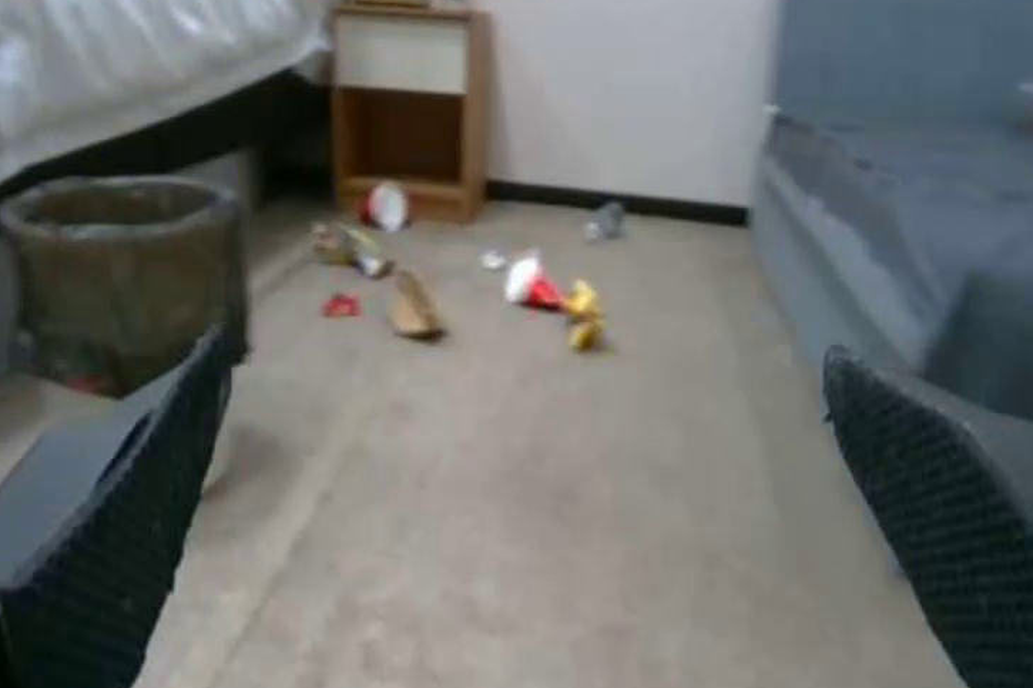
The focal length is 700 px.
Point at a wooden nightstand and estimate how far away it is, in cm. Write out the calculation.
Pixel: (413, 67)
Endpoints: (332, 111), (487, 115)
Span in the image = sqrt((487 - 332)**2 + (115 - 111)**2) = 155 px
Physical span ~ 42.4 cm
Depth = focal length * physical span / span in the image = 700 * 42.4 / 155 = 191.5 cm
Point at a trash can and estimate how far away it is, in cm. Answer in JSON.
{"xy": [128, 262], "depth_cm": 69.2}
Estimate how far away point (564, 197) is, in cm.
212.5
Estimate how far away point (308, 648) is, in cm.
64.7
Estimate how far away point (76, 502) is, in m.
0.082
